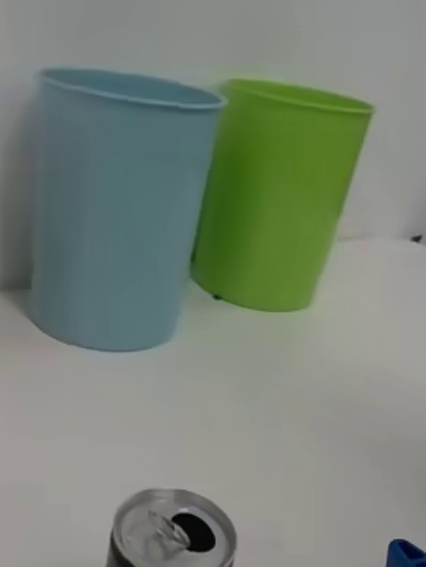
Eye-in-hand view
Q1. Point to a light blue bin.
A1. (117, 207)

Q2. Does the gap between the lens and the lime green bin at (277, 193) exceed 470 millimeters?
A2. yes

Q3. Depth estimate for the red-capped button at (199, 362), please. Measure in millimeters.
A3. not in view

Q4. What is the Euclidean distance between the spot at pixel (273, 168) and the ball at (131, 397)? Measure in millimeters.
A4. not in the image

